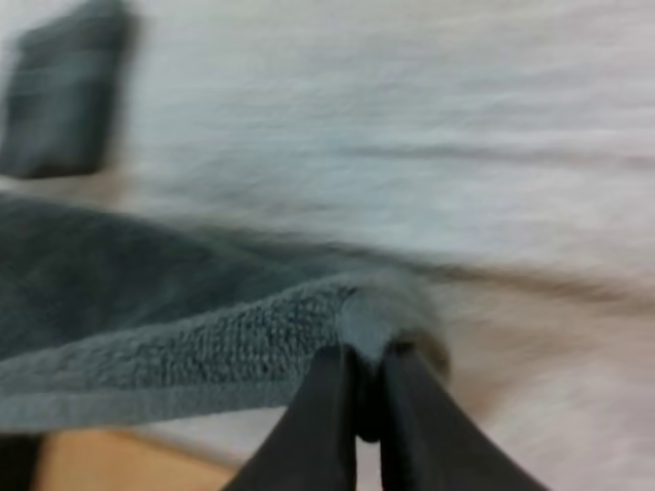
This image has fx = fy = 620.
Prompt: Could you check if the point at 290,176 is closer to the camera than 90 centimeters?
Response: Yes.

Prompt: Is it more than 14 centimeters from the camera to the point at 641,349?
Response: Yes.

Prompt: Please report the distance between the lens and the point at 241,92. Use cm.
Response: 45.6 centimeters.

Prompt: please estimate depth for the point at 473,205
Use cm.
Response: 36.2 centimeters.

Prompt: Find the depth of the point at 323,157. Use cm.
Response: 41.5 centimeters.

